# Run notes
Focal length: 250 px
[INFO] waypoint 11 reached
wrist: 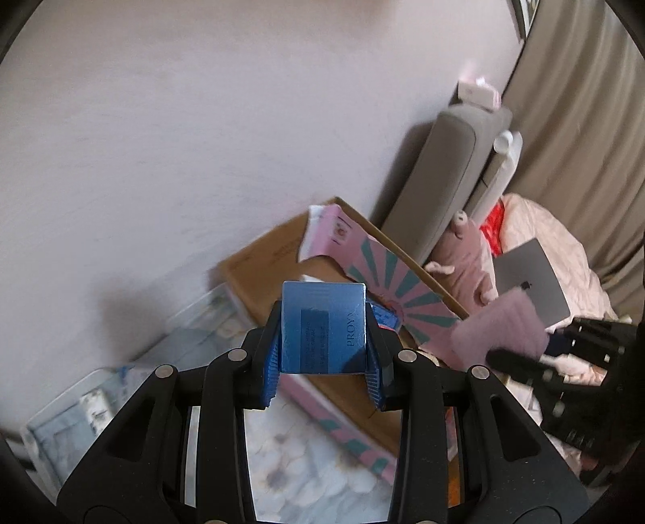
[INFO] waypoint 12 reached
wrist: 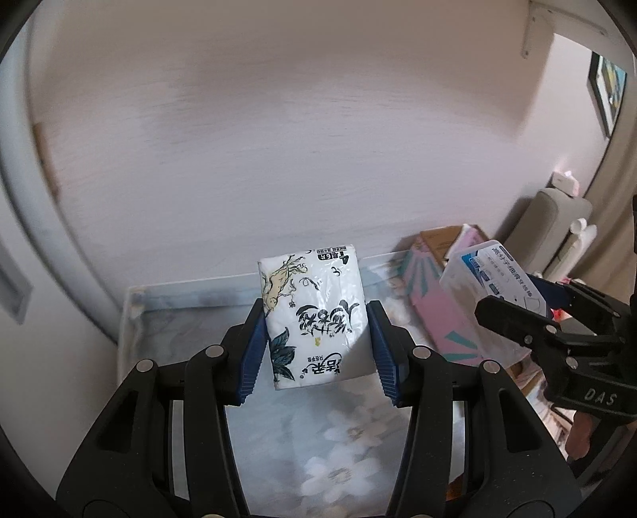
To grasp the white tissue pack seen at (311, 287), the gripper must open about 4.6 cm.
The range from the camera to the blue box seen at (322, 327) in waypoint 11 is 9.9 cm.
